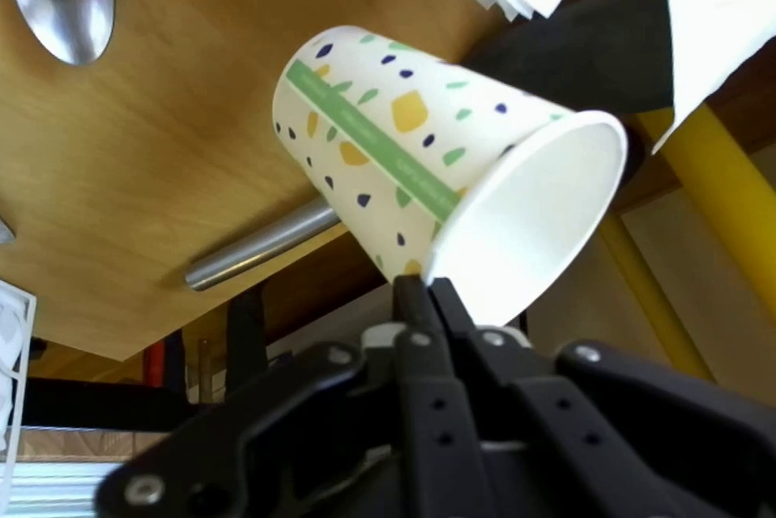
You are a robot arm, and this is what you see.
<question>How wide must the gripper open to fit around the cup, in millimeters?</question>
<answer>68 millimetres</answer>
